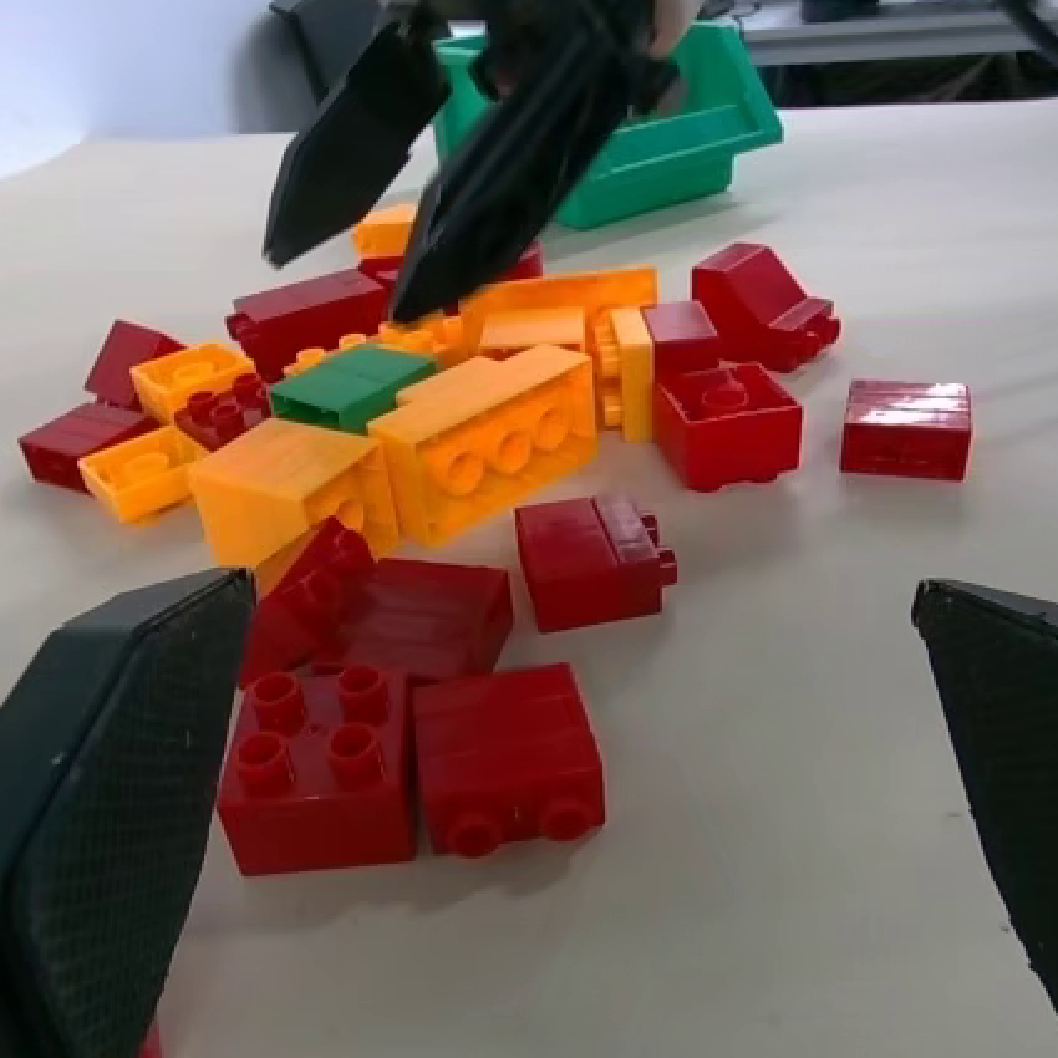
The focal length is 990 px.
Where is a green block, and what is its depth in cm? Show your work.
Pixel: (344, 392)
Edge pixels: (297, 419), (419, 356)
Span in pixels = sqrt((419 - 297)**2 + (419 - 356)**2) = 137 px
Actual span ~ 4.0 cm
Depth = focal length * actual span / span in pixels = 990 * 4.0 / 137 = 28.9 cm
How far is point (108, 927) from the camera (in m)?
0.067
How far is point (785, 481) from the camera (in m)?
0.273
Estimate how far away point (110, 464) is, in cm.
28.4
